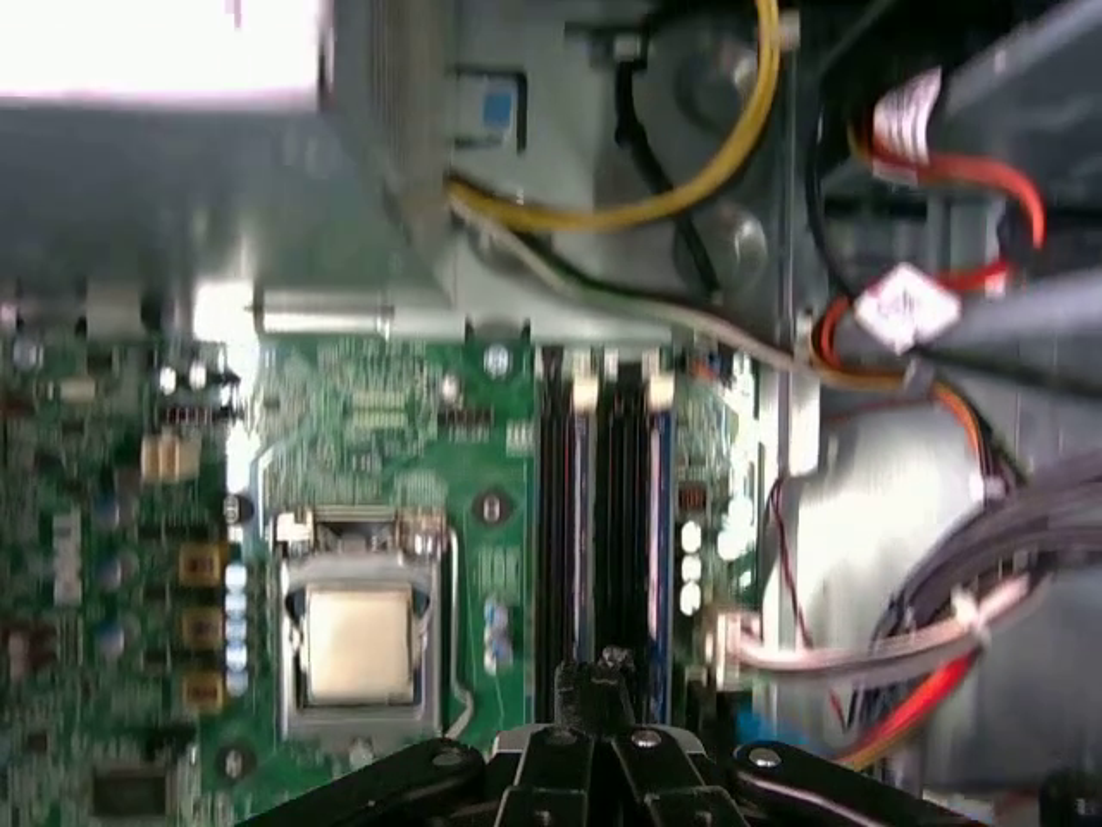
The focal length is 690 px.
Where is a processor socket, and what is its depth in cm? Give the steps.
Position in the image: (357, 636)
Opposite edges: (358, 591), (358, 703)
Span in the image = 703 − 591 = 112 px
True span ≈ 3.3 cm
Depth = focal length × true span / span in the image = 690 × 3.3 / 112 = 20.3 cm
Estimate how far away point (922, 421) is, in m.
0.226
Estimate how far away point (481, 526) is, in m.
0.202
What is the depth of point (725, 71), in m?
0.214
